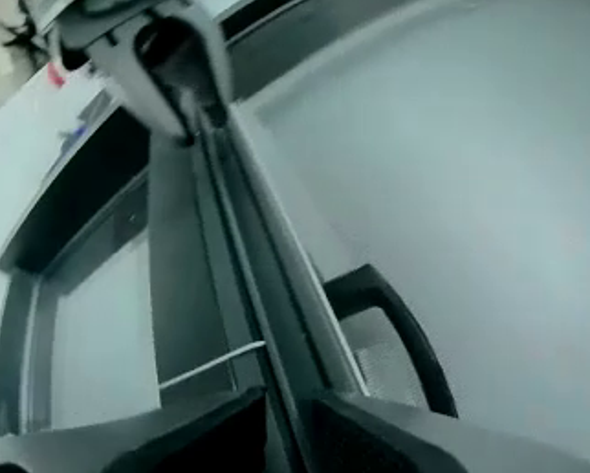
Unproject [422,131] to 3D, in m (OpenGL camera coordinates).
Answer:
(0.126, 0.106, -0.254)

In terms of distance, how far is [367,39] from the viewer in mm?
375

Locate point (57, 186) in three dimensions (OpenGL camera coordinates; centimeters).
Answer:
(-48.3, 11.0, -45.7)

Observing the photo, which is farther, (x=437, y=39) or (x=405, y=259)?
(x=437, y=39)

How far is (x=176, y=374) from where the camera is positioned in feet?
0.528

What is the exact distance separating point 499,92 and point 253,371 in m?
0.339

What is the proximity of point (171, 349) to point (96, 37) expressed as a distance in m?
0.220

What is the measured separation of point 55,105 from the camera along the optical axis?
0.785 metres

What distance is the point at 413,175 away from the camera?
23.7 cm

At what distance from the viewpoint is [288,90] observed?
38.9 centimetres

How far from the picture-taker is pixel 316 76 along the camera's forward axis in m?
0.378

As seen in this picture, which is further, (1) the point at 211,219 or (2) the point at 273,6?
(2) the point at 273,6

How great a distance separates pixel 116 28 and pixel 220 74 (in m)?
0.086

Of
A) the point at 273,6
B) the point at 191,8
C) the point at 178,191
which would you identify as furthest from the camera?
the point at 273,6

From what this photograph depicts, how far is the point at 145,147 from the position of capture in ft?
1.565

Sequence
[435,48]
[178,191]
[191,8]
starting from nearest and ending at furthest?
1. [191,8]
2. [178,191]
3. [435,48]

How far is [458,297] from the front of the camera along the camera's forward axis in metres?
0.176

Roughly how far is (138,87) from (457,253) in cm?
26.0

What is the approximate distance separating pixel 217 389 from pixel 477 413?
0.162 m

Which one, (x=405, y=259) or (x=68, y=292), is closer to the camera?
(x=405, y=259)

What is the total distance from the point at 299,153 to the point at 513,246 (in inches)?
9.17

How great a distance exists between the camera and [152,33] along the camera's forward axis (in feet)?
0.575

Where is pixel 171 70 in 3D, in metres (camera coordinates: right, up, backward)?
(-0.103, 0.142, -0.204)
